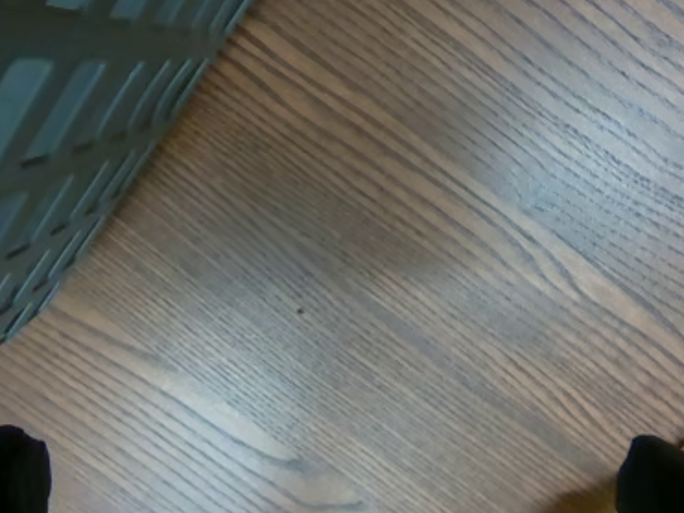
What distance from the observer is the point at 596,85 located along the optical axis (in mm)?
244

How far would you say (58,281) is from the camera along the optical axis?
0.875 feet

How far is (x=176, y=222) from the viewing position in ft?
0.925

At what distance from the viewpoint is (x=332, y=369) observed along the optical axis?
0.954ft

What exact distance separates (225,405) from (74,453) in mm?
95

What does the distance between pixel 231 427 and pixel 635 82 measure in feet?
0.800

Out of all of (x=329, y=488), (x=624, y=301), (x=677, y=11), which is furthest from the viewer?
(x=329, y=488)

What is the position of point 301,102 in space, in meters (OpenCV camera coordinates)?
(-0.018, -0.067, 0.260)

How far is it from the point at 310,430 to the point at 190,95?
0.171 meters

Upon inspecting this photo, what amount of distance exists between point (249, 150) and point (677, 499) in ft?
0.727

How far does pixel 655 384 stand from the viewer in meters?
0.273

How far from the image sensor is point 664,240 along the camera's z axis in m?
0.256

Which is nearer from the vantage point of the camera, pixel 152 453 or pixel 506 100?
pixel 506 100

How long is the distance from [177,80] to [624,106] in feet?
0.583

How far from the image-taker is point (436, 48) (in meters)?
0.248

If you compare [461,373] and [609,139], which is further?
[461,373]

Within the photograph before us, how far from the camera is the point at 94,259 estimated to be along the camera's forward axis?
0.292 m

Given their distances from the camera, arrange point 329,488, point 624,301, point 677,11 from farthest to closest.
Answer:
point 329,488
point 624,301
point 677,11

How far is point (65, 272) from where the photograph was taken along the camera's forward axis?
0.268 m

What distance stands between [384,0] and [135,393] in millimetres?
225

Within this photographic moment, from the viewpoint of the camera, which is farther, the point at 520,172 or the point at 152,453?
the point at 152,453

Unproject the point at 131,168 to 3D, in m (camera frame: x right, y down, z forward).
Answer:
(-0.087, -0.036, 0.245)

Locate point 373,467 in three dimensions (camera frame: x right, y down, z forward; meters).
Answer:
(0.015, 0.106, 0.301)
